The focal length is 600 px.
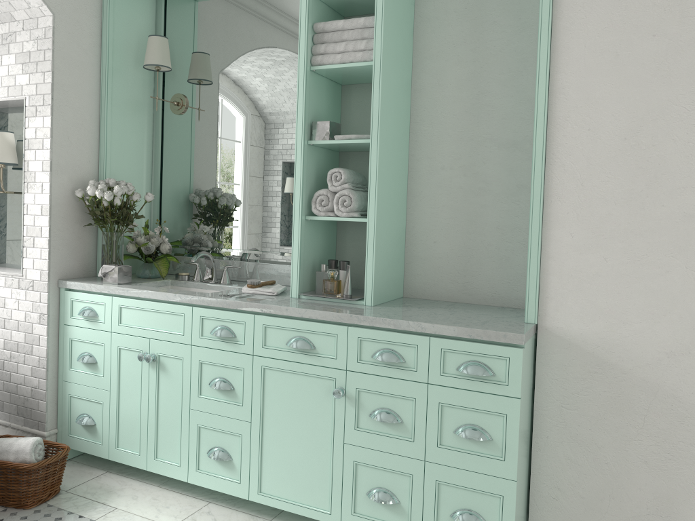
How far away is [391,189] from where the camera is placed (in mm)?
3257

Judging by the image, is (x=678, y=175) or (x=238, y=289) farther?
(x=238, y=289)

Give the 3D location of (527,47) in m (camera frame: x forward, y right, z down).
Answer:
(3.17, 0.95, -0.99)

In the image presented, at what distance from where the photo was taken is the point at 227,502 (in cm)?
332

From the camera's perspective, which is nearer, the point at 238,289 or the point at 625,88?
the point at 625,88

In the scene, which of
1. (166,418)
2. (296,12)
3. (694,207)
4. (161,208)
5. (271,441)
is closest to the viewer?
(694,207)

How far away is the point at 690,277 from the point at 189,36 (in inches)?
134

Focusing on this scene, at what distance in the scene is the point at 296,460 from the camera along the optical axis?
3000 mm

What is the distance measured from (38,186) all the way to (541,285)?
2.98 metres

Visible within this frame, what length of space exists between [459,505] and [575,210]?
1401 mm

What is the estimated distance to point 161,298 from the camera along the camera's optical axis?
335cm

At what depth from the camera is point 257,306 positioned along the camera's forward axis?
3.07 meters

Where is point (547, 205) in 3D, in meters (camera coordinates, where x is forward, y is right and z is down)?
(2.74, 0.91, -0.13)

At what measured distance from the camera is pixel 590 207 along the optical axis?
2.66 metres

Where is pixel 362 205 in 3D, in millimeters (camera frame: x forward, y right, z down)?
(3261, 83, -159)

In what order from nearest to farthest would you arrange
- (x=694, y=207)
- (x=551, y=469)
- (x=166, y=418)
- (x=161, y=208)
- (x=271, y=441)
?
(x=694, y=207)
(x=551, y=469)
(x=271, y=441)
(x=166, y=418)
(x=161, y=208)

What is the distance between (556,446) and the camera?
108 inches

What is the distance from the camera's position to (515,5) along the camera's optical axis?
320 cm

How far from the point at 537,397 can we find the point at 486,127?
4.70ft

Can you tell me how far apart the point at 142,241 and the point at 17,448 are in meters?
1.38

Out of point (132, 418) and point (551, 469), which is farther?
point (132, 418)

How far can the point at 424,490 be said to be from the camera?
270 centimetres

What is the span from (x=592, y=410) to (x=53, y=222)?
3.17 m
